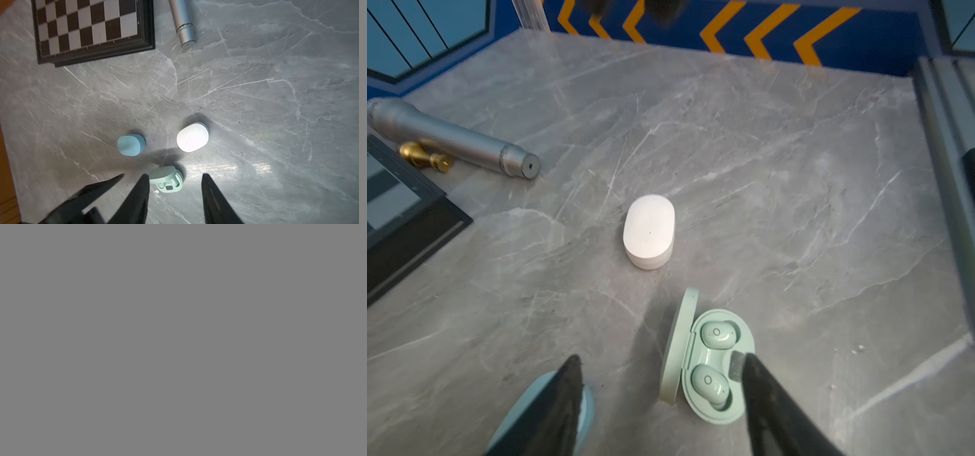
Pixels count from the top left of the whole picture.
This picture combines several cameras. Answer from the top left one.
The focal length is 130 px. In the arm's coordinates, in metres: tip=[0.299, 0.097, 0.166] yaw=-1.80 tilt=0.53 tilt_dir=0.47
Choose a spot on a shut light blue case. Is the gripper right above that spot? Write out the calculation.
Shut light blue case: pixel (131, 144)
Where the gripper would land: (200, 135)
Error right in the picture ~ -0.141 m
Error up in the picture ~ -0.030 m
Picture right, in the arm's axes = (cos(yaw), sin(yaw)) = (cos(-1.80), sin(-1.80)) = (-0.227, -0.974)
Picture up, in the arm's axes = (-sin(yaw), cos(yaw)) = (0.974, -0.227)
Move = error right * picture right + error up * picture up = -0.141 * (-0.227, -0.974) + (-0.030) * (0.974, -0.227) = (0.003, 0.144) m
New position = tip + move = (0.299, 0.097) + (0.003, 0.144) = (0.302, 0.241) m
Distance to move = sqrt(0.003**2 + 0.144**2) = 0.144 m
Lined up (within 0.02 m)? 0.144 >= 0.02, so no
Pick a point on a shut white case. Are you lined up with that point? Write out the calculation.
Shut white case: pixel (192, 137)
Where the gripper would land: (200, 135)
Error right in the picture ~ -0.013 m
Error up in the picture ~ -0.005 m
Picture right, in the arm's axes = (cos(yaw), sin(yaw)) = (cos(-1.80), sin(-1.80)) = (-0.227, -0.974)
Picture up, in the arm's axes = (-sin(yaw), cos(yaw)) = (0.974, -0.227)
Move = error right * picture right + error up * picture up = -0.013 * (-0.227, -0.974) + (-0.005) * (0.974, -0.227) = (-0.002, 0.014) m
New position = tip + move = (0.299, 0.097) + (-0.002, 0.014) = (0.297, 0.111) m
Distance to move = sqrt((-0.002)**2 + 0.014**2) = 0.014 m
Lined up (within 0.02 m)? 0.014 < 0.02, so yes
